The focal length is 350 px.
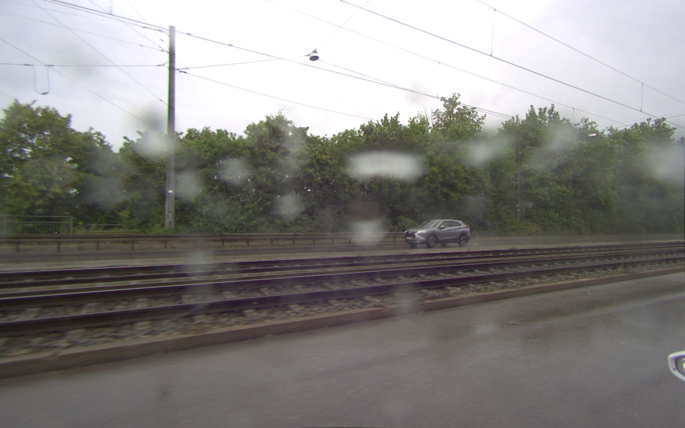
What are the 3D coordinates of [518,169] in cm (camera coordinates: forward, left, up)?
(4388, -2168, 560)

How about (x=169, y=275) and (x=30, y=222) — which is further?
(x=30, y=222)

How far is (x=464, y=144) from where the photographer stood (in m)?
35.8

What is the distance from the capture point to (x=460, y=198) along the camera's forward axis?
106 ft

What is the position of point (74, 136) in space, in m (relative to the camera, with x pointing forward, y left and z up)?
(21.42, 16.51, 4.67)

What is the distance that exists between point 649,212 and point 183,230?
237 ft

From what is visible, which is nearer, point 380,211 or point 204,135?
point 204,135

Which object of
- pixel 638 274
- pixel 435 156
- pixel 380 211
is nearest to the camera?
pixel 638 274

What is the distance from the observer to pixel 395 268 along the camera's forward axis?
30.3ft

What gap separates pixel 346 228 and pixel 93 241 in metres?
15.8

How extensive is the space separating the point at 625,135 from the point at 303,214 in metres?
54.4

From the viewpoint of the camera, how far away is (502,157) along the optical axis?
40.2 meters

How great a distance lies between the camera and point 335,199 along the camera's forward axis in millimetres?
26053

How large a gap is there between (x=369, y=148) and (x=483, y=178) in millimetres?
11563

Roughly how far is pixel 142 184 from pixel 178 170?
7.52ft

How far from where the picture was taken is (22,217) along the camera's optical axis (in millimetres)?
16698

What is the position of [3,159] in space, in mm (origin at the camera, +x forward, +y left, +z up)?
(18479, 17967, 2861)

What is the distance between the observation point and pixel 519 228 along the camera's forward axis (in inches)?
1585

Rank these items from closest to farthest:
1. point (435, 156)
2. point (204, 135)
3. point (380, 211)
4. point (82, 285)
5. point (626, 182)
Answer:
point (82, 285)
point (204, 135)
point (380, 211)
point (435, 156)
point (626, 182)

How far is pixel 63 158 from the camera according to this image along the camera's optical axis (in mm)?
21605

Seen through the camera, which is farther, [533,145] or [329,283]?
[533,145]

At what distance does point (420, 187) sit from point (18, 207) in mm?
27969

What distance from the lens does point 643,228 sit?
5852 cm
